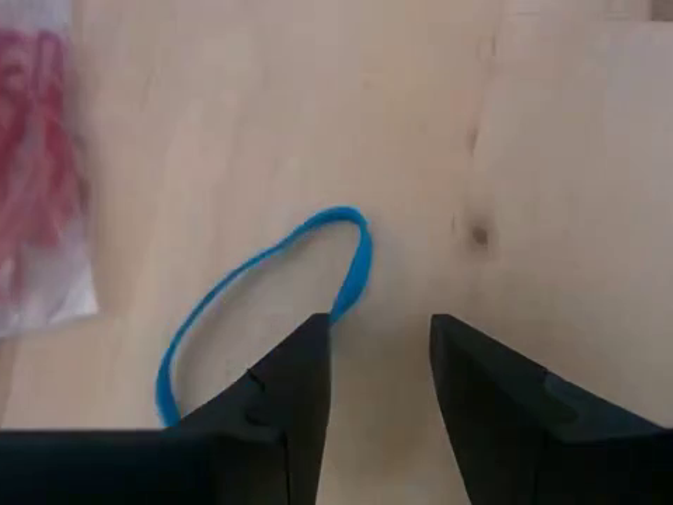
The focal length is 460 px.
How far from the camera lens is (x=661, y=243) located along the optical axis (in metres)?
0.102

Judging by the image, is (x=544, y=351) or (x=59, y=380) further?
(x=59, y=380)

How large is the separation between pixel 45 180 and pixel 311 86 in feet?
0.297

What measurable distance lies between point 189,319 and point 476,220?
0.266 ft

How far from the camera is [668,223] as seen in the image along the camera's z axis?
0.102m

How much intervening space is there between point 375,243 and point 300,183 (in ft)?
0.089

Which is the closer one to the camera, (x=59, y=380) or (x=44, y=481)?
(x=44, y=481)

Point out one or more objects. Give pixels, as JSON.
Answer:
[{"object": "blue rubber band", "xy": [257, 303]}]

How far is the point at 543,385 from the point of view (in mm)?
69

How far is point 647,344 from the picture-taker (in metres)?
0.099

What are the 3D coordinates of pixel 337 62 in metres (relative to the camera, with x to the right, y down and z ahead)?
(0.000, -0.054, 0.129)

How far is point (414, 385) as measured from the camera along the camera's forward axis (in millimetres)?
110

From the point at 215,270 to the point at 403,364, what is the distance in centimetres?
5.8

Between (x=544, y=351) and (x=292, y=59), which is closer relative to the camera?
(x=544, y=351)

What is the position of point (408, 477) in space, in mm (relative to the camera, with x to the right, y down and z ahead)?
(17, 54, 107)

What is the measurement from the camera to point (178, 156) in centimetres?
13.7

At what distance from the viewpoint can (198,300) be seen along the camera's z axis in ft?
0.419

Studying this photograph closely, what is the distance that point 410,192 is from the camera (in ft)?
0.386
